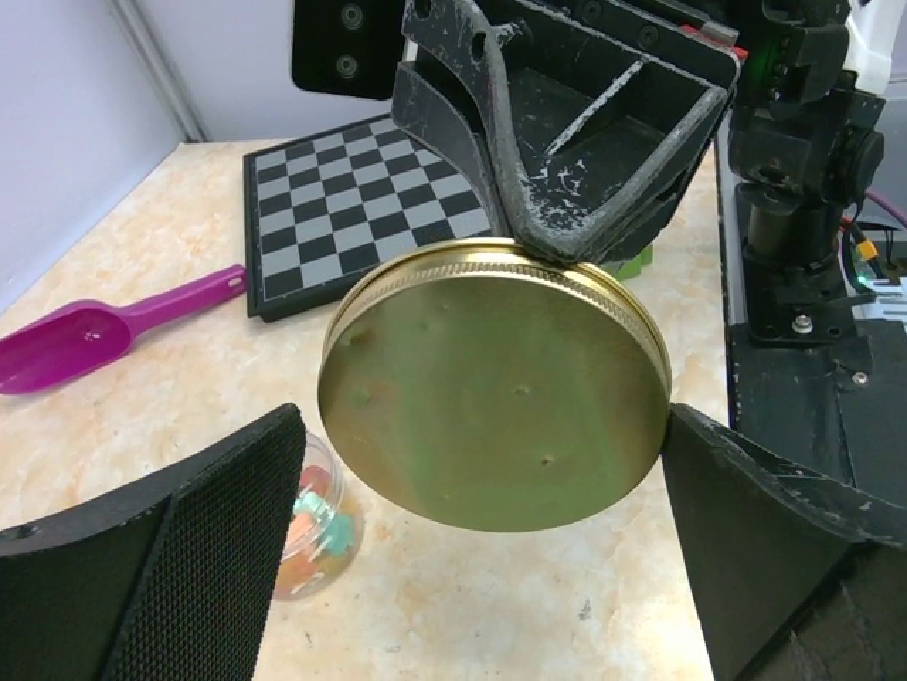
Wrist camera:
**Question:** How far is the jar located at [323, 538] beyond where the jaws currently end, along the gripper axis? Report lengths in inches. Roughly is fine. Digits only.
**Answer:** 2

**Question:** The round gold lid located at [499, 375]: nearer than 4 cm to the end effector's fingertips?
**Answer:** Yes.

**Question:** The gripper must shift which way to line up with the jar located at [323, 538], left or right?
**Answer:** left

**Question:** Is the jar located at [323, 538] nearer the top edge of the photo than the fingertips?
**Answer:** No.

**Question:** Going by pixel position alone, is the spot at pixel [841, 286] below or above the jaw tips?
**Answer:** Above.

